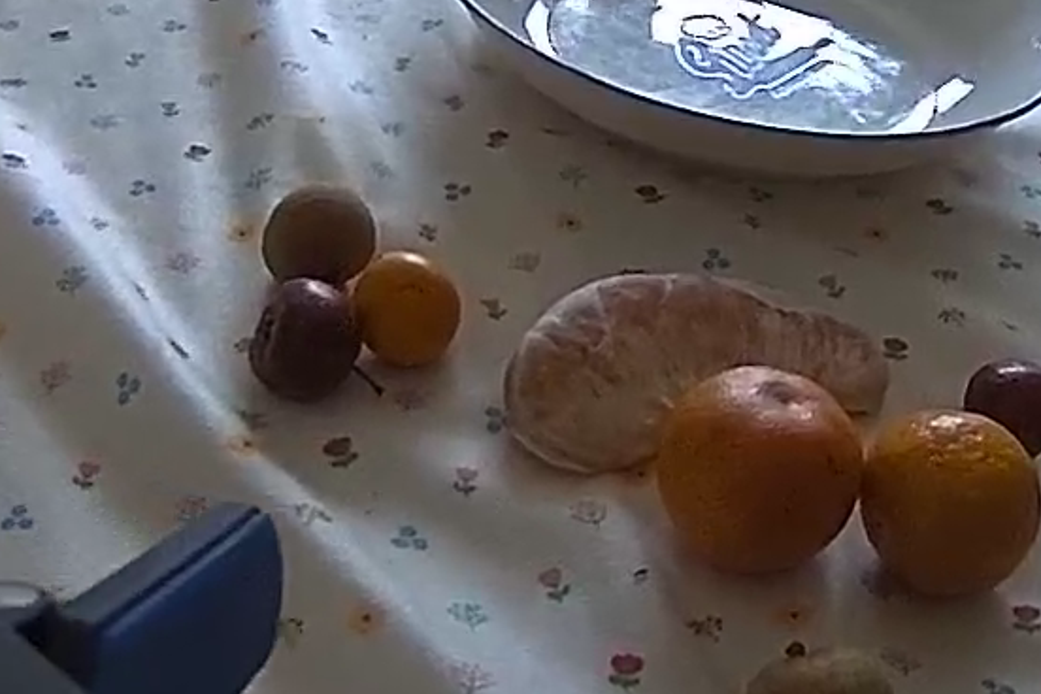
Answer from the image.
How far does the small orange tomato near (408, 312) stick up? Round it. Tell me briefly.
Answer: The small orange tomato near (408, 312) rises 2cm from the tabletop.
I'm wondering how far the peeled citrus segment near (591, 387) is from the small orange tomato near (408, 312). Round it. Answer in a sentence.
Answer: distance from the small orange tomato near (408, 312) to the peeled citrus segment near (591, 387) is roughly 5cm
